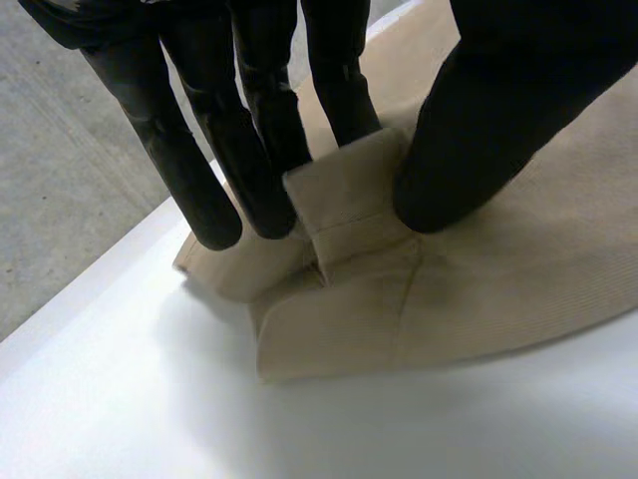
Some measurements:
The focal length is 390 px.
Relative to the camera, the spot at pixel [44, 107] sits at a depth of 17.3 in.
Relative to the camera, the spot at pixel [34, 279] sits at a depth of 17.0 in.
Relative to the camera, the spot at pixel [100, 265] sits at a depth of 16.9 in.
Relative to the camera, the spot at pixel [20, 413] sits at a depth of 8.8 in.
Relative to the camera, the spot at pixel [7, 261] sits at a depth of 16.4 in.
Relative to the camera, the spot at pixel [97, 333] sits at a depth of 10.0 in.
